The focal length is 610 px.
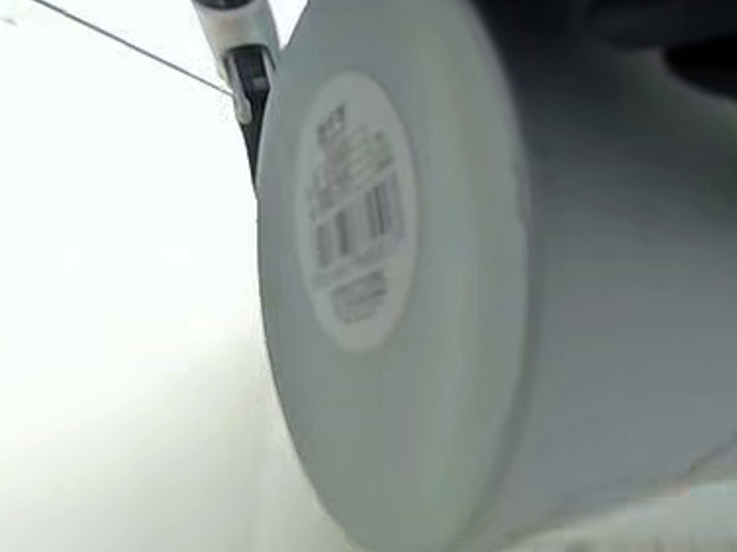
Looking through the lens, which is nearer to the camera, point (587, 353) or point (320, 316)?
point (587, 353)

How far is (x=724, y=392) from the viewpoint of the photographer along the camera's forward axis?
7.2 centimetres

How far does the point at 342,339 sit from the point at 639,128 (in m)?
0.051

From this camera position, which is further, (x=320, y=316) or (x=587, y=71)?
(x=320, y=316)

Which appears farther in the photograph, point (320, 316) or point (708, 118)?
point (320, 316)

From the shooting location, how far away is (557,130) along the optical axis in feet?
0.205

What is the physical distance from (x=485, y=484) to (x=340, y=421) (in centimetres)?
2.7

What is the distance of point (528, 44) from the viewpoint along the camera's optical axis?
2.47 inches

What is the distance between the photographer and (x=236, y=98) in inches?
5.35

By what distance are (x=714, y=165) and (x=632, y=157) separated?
0.039ft

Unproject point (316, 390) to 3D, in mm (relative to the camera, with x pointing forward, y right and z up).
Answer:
(98, -8, -18)

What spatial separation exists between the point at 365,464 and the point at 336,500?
11 millimetres

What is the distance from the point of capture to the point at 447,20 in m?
0.066

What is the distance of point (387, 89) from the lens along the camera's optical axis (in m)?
0.077

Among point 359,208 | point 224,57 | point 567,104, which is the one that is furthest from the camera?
point 224,57

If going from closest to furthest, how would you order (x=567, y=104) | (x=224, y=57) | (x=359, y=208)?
(x=567, y=104), (x=359, y=208), (x=224, y=57)

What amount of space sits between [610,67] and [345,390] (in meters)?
0.057

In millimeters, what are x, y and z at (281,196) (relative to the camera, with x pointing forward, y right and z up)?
(106, -15, 14)

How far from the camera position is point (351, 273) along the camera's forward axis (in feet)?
0.295

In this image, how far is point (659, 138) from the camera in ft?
0.217

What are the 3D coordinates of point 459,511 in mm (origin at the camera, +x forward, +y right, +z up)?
(76, 11, -29)

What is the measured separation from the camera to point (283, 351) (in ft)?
0.355
